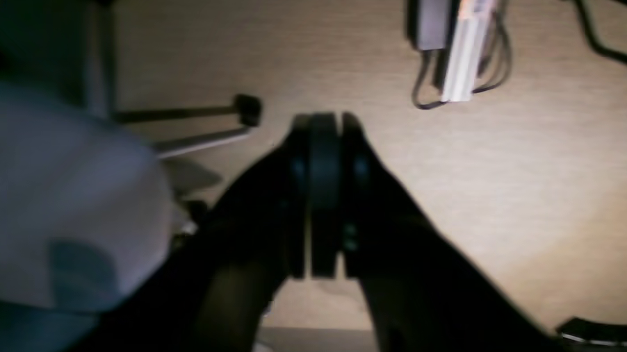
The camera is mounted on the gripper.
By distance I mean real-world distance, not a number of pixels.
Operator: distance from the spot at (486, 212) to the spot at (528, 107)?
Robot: about 29.8 cm
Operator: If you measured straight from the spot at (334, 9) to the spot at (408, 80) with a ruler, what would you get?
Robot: about 20.4 cm
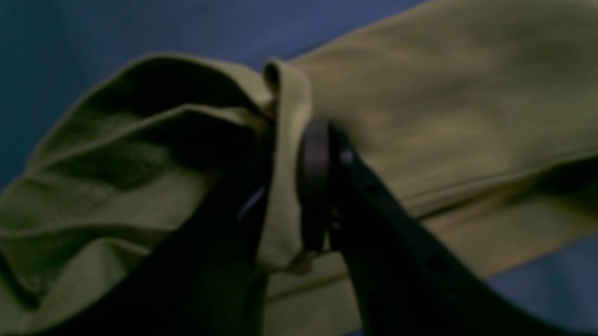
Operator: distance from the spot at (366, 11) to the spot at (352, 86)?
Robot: about 4.2 cm
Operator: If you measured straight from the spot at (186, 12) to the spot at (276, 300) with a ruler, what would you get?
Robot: about 15.6 cm
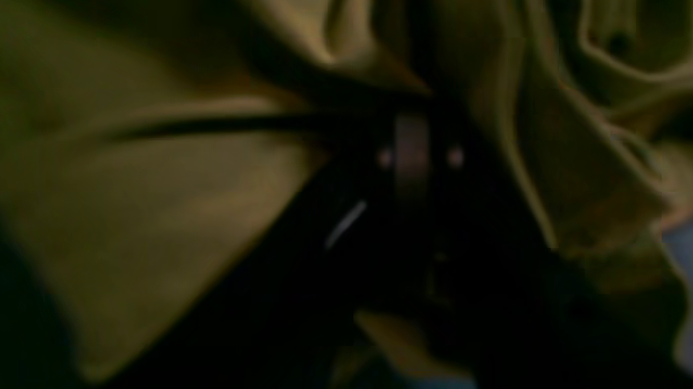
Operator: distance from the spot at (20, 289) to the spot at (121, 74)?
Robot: about 7.8 cm
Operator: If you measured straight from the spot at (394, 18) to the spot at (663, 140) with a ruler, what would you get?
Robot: about 9.9 cm
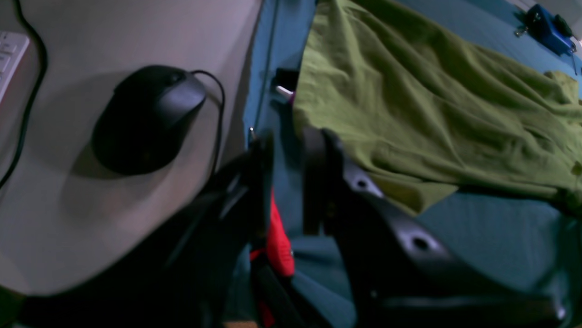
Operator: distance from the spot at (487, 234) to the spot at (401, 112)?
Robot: about 17.9 cm
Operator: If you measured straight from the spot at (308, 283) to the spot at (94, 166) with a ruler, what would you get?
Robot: about 19.5 cm
